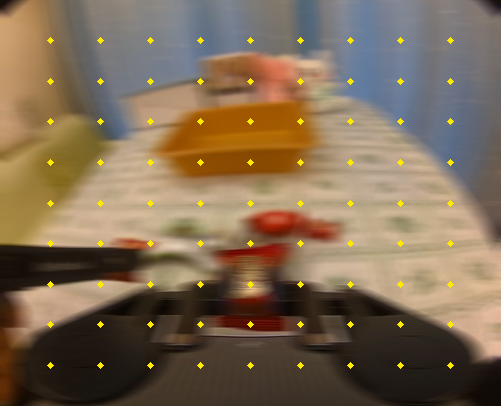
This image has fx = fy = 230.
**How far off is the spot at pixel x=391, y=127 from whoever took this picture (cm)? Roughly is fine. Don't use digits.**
Forty-eight centimetres

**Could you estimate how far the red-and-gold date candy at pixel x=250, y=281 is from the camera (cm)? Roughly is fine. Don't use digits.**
Thirteen centimetres

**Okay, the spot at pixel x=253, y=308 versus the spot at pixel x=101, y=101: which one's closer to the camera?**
The spot at pixel x=253, y=308

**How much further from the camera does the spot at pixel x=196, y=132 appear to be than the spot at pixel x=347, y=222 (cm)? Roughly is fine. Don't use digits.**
Twenty-three centimetres

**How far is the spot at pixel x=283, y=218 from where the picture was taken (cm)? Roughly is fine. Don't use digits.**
Twenty-six centimetres

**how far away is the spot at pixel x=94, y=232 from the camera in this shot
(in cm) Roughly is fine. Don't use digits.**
Thirty-four centimetres

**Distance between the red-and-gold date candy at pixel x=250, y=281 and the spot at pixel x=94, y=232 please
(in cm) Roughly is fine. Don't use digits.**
Thirty-four centimetres

